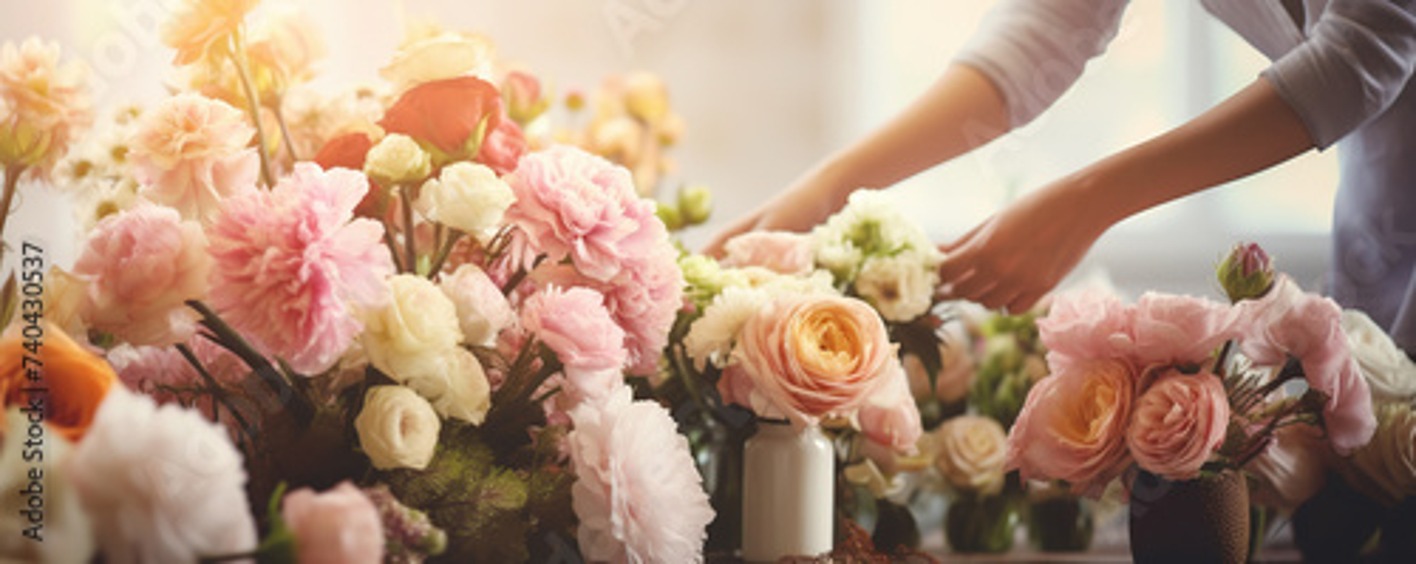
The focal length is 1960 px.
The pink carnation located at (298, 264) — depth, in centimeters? ~100.4 centimeters
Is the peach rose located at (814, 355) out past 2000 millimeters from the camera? nope
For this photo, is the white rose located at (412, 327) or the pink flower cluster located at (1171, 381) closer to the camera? the white rose
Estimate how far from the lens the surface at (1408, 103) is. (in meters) ~1.309 meters
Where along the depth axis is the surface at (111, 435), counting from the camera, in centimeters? ~88.4 centimeters
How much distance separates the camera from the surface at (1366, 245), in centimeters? ~135.8 centimeters
